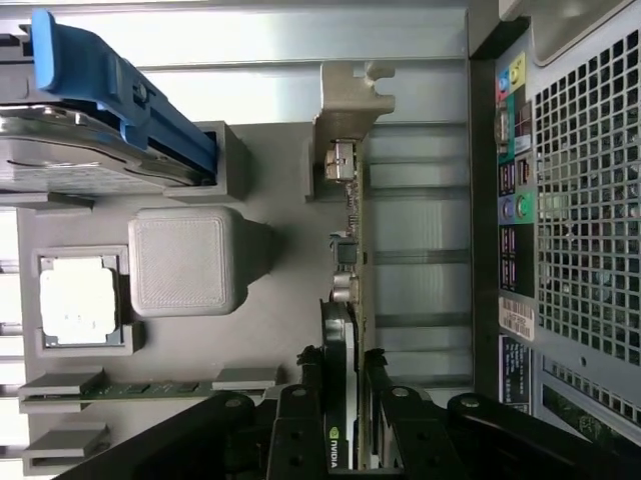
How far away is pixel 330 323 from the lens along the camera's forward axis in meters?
0.14

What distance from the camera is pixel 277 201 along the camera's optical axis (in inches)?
9.53

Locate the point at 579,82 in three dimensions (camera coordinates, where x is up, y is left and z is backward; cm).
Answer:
(6.5, -10.3, -15.5)

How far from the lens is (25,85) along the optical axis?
0.298 ft

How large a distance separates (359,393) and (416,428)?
0.173 ft

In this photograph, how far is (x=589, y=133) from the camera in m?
0.15

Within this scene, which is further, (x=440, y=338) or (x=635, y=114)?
(x=440, y=338)

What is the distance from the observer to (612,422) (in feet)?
0.50

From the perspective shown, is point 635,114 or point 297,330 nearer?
point 635,114

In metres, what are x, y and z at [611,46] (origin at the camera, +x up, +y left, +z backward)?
(0.070, -0.103, -0.138)

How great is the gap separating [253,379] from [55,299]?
0.406 feet

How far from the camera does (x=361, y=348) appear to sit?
13.9 cm

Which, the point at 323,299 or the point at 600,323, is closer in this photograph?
the point at 600,323

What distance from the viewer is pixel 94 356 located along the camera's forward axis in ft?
0.79

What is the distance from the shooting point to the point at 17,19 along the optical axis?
247 millimetres

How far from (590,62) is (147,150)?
0.17 m

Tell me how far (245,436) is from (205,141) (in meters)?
0.14
